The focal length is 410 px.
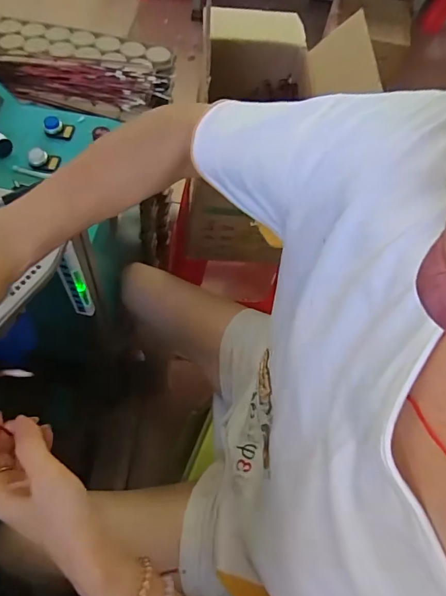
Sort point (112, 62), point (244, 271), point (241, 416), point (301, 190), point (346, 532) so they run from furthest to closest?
point (244, 271)
point (112, 62)
point (241, 416)
point (301, 190)
point (346, 532)

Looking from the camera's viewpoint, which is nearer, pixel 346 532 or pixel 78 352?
pixel 346 532

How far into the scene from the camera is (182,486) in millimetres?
611

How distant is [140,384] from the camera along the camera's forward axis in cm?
105.6

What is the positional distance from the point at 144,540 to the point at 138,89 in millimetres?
730

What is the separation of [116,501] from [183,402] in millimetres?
552

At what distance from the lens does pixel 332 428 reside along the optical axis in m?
0.271

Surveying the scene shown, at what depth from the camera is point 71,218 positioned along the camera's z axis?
35.0cm

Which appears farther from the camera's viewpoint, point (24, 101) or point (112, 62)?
point (112, 62)

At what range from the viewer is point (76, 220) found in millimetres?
354

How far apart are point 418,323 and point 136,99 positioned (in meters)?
0.681

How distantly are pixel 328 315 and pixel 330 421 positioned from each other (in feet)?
0.229

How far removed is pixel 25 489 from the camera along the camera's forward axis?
281 mm

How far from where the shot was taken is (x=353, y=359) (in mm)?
260

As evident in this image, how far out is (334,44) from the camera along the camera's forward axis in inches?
34.15

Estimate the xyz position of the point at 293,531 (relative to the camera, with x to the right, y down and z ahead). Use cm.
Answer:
(4.9, 17.0, 29.4)

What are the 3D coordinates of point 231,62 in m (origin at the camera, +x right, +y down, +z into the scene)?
(0.011, -0.488, 0.897)

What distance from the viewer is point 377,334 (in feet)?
0.781

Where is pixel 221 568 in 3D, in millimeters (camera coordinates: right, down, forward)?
(-3, 320, 470)

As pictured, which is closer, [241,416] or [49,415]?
[241,416]

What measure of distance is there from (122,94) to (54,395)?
668 mm

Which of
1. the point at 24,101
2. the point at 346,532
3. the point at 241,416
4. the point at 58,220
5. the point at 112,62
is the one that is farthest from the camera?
the point at 112,62

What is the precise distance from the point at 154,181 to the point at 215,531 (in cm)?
43.3
